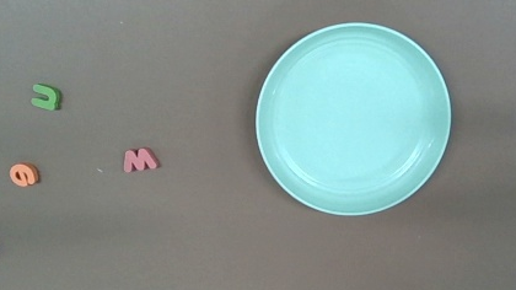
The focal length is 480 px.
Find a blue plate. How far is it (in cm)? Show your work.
Position in the image: (354, 114)
Opposite edges: (256, 119), (450, 119)
Apparent size = 450 − 256 = 194 px
Physical size ≈ 19.7 cm
Distance from the camera = focal length × physical size ÷ apparent size = 480 × 19.7 ÷ 194 = 48.7 cm
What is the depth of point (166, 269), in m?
0.56
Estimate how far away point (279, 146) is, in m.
0.51
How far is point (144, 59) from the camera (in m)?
0.48
